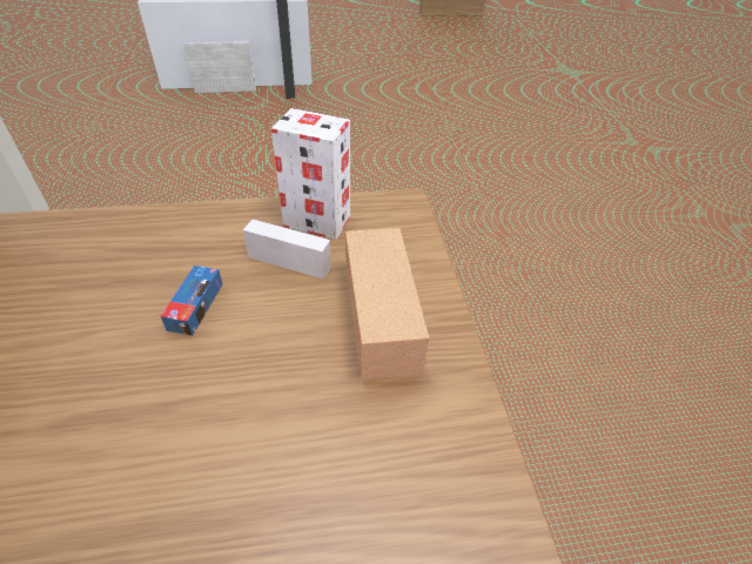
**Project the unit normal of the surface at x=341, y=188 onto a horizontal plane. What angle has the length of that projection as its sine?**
90 deg

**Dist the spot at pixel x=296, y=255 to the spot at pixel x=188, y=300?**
17.4 centimeters

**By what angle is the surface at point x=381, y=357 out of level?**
90 deg

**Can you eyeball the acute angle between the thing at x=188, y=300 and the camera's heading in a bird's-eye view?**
9 deg

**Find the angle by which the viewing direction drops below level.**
45 deg

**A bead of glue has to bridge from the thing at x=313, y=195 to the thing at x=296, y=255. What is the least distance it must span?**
6.4 centimeters

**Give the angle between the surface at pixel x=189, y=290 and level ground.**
0 deg

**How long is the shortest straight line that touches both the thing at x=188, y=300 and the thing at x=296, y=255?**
6.9 centimeters

